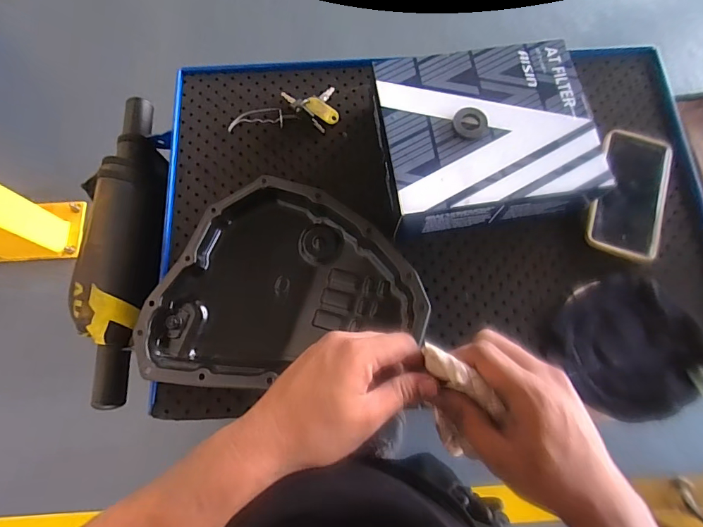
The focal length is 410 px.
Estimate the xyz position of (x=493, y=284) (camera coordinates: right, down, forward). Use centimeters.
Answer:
(16.9, 2.6, 48.5)

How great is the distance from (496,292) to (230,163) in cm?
37.3

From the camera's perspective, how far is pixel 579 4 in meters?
1.778

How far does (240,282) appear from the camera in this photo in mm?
490

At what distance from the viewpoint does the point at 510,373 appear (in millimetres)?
272

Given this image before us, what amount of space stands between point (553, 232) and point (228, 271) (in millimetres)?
399

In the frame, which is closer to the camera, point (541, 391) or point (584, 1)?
point (541, 391)

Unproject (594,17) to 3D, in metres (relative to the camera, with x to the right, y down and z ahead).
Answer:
(1.040, -1.057, 1.742)

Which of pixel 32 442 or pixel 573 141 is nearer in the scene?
pixel 573 141

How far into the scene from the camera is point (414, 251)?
0.505 m

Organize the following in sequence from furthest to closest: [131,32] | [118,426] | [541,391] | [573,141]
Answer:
[131,32] → [118,426] → [573,141] → [541,391]

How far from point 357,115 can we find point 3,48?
7.278 ft

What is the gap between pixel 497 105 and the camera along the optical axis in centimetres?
45.4

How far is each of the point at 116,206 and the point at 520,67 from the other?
1.750ft

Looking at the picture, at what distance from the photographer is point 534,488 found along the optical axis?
26.5cm

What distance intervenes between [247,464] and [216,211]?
0.309m

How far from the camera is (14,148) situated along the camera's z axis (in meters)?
1.830

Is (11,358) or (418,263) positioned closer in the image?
(418,263)

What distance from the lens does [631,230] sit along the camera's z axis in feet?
1.606

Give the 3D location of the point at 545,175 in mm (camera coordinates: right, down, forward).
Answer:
(209, -95, 438)

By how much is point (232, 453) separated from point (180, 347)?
245mm

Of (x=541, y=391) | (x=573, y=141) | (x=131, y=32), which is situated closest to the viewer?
(x=541, y=391)

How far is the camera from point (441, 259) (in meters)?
0.499
